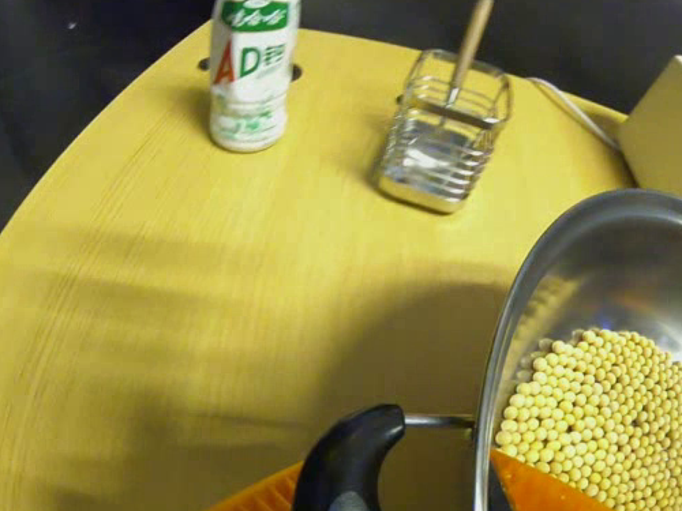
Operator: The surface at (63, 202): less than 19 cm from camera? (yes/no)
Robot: No.
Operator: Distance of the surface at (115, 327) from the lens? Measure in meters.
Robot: 0.23 m.
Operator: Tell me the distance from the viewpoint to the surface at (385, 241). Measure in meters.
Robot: Around 0.31 m.
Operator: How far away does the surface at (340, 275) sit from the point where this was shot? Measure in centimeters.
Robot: Roughly 28 cm from the viewpoint.
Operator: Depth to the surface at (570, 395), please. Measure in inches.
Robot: The camera is 7 in from the surface at (570, 395).
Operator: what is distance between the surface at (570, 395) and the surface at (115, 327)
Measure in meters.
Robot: 0.25 m or so.
